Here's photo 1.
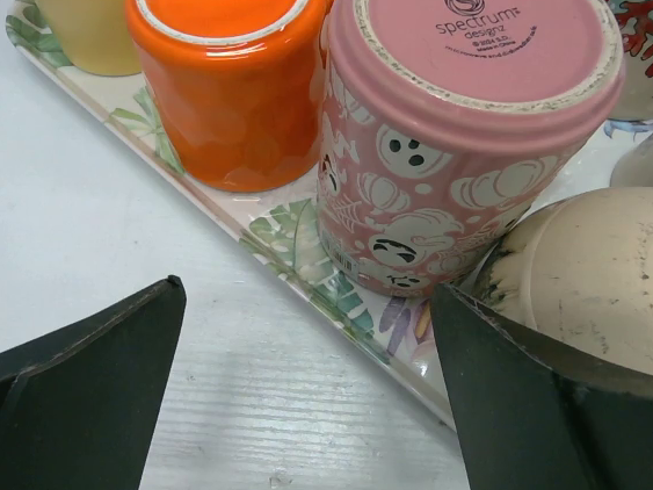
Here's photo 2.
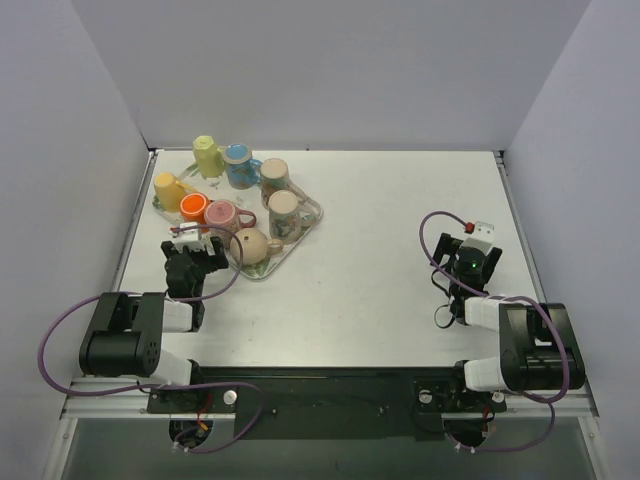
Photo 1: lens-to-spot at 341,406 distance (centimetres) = 19.4
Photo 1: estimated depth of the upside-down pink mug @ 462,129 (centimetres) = 11.4
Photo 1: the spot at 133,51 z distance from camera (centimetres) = 25.9
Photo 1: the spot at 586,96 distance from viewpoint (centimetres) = 11.4
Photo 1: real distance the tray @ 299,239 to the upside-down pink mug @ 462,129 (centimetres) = 12.3
